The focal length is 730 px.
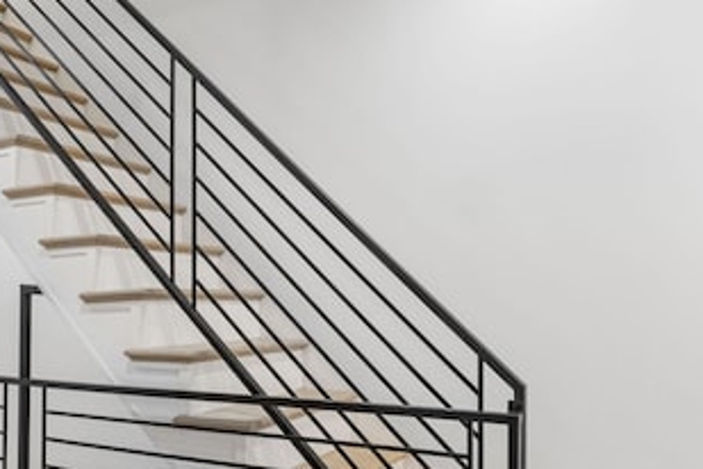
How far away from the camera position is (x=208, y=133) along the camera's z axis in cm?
342

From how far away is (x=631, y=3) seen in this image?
2.82 meters

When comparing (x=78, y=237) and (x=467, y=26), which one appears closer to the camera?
(x=78, y=237)

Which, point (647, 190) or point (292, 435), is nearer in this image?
point (292, 435)

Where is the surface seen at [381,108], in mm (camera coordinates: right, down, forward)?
(101, -505, 3129)

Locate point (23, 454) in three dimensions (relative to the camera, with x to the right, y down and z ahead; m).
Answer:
(-1.23, 0.82, 2.51)

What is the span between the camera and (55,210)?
262 centimetres

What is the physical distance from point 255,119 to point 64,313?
130 cm

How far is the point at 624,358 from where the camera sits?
2720mm

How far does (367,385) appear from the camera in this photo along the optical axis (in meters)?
3.05

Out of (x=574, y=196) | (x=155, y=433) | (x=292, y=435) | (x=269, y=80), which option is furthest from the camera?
(x=269, y=80)

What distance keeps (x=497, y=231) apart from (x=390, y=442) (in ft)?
2.99

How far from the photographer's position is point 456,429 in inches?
115

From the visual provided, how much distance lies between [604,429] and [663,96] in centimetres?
116

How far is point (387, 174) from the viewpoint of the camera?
3084 mm

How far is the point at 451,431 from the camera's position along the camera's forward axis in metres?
2.94

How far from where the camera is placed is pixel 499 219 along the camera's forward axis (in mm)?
2911

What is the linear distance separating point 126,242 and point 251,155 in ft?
2.83

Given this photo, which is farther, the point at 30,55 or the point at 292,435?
the point at 30,55

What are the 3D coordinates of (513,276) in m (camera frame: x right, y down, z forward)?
(0.59, 0.17, 2.88)

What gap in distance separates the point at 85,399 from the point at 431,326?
174 cm

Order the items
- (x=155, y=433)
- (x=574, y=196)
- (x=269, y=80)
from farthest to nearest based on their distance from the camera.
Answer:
(x=269, y=80), (x=574, y=196), (x=155, y=433)

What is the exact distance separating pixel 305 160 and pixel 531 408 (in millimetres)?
1365
